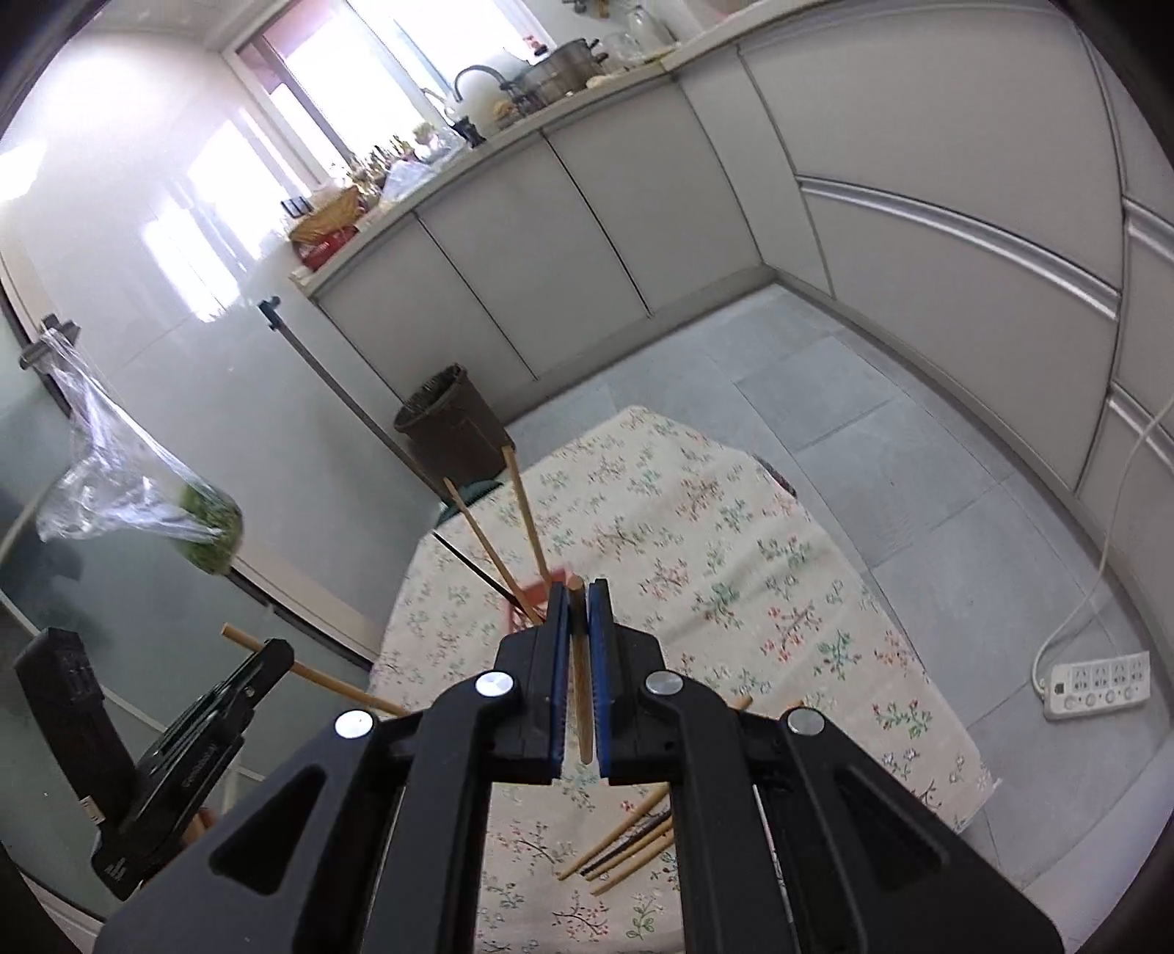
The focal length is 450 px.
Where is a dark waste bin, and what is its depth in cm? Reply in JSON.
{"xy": [447, 425], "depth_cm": 115.3}
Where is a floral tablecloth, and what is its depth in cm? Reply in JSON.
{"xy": [734, 551], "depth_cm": 43.8}
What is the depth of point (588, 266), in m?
1.176
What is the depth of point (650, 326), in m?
1.326
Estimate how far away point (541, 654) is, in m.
0.089
